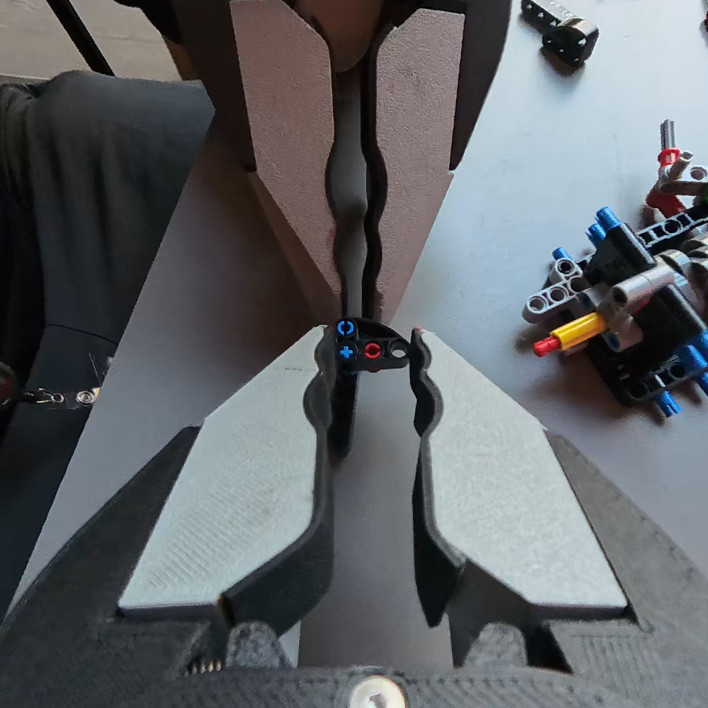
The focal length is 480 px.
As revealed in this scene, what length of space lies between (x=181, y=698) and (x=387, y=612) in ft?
0.347

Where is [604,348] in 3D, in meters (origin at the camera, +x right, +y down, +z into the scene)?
(0.087, -0.001, 0.161)

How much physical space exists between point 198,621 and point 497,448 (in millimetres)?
57

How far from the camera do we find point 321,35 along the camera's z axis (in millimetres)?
133

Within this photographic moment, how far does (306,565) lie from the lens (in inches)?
2.72

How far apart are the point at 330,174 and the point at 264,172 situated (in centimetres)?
7.8

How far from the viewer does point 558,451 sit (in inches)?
3.42

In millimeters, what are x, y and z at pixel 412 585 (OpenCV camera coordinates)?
(19, 73, 144)

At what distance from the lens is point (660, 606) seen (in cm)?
6.0

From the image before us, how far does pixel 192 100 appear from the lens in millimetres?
394

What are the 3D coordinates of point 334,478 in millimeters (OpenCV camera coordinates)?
(-6, 43, 159)

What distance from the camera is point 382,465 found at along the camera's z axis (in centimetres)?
16.0

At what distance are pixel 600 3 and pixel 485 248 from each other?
0.511 ft

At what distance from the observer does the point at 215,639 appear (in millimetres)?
61

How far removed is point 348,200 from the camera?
0.678ft

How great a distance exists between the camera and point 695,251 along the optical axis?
0.491 ft
